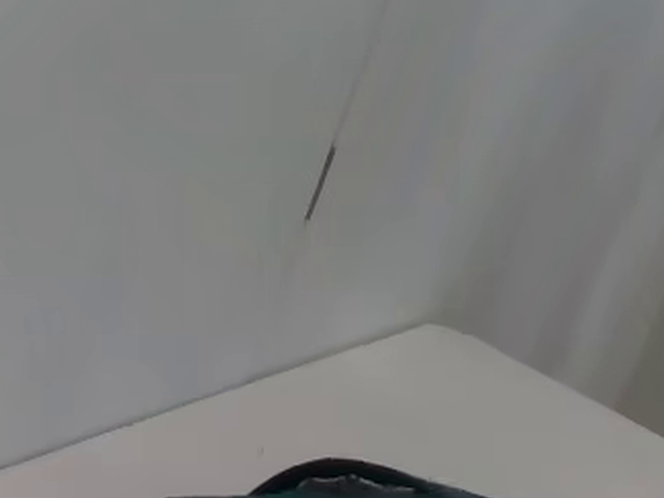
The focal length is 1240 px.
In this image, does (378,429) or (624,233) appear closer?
(378,429)

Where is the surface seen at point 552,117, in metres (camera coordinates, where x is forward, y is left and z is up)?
(0.950, -0.165, 0.100)

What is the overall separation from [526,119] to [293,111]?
1.108 feet

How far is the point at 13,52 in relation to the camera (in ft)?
1.365

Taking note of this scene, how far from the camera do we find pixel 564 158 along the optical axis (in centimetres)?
102.5

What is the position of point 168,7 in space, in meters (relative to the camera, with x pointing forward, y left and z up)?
(0.479, 0.064, 0.095)

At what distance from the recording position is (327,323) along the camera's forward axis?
772mm

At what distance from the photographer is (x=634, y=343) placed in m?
1.709

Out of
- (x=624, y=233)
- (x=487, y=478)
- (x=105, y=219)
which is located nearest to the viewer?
(x=105, y=219)

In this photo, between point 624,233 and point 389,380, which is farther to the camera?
point 624,233

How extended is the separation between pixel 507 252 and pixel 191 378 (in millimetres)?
430

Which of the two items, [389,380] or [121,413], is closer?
[121,413]

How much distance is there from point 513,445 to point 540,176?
28.3 cm

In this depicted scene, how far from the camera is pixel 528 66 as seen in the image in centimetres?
85.1

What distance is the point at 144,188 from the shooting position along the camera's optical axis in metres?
0.524

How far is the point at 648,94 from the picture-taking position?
115.4cm

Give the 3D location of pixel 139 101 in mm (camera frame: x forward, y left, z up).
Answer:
(493, 77, 60)

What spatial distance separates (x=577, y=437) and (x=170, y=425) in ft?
1.028

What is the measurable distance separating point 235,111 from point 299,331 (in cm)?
21.3

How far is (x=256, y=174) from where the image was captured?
0.603 metres

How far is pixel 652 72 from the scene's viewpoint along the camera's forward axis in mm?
1129

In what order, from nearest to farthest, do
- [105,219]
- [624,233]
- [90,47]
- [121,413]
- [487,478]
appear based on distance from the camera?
[90,47] < [105,219] < [121,413] < [487,478] < [624,233]
